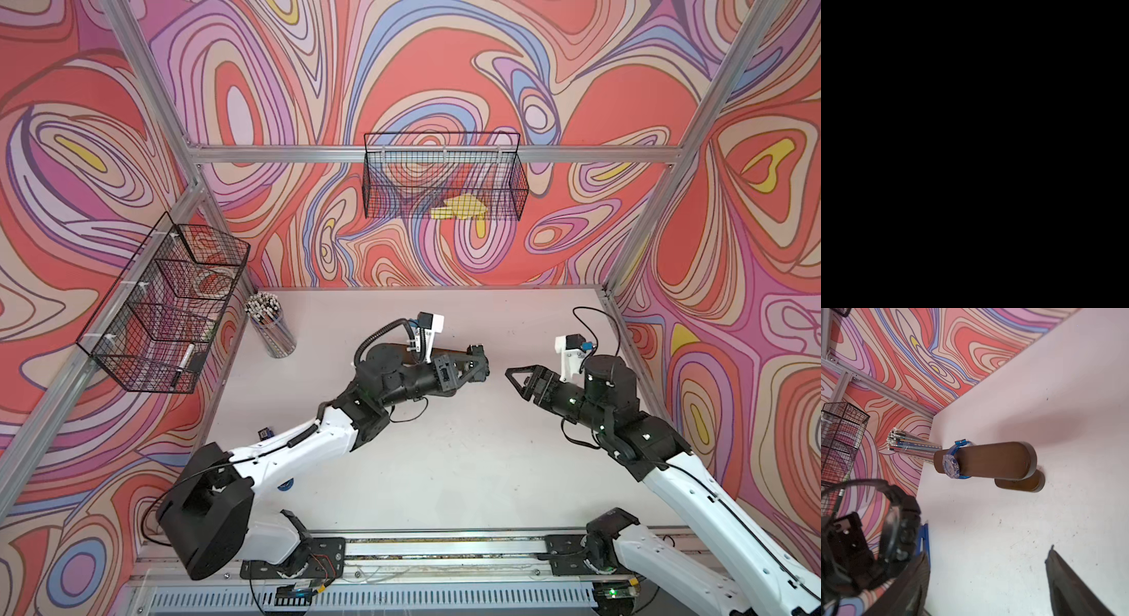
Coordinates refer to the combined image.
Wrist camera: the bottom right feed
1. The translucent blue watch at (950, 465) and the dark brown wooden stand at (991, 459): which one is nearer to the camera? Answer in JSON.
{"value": "dark brown wooden stand"}
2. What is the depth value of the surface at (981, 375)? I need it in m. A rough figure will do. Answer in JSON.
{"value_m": 0.67}
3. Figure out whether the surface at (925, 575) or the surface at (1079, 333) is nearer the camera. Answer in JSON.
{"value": "surface at (925, 575)"}
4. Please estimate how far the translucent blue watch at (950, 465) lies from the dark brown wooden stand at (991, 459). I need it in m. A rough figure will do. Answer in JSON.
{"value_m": 0.09}
